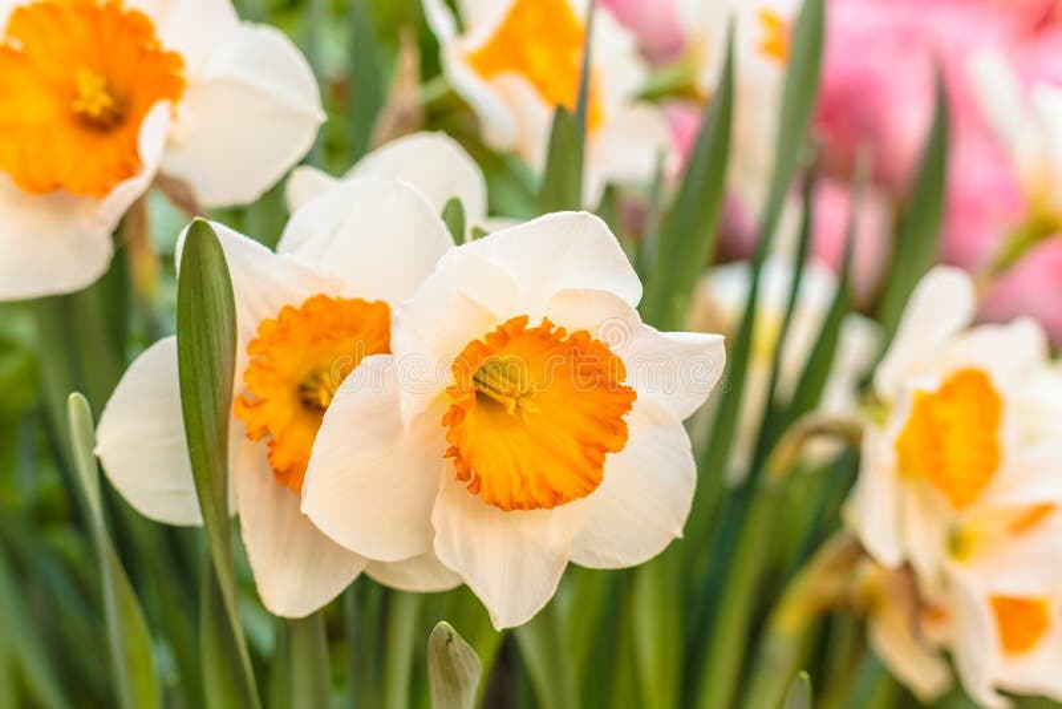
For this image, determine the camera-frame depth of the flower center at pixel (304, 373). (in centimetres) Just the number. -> 34.8
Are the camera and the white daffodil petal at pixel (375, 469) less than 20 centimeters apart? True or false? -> False.
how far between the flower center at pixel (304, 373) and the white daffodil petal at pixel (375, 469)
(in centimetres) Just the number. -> 3.0
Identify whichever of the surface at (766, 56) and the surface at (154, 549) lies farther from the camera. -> surface at (766, 56)
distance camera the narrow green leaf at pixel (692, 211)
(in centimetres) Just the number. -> 42.7
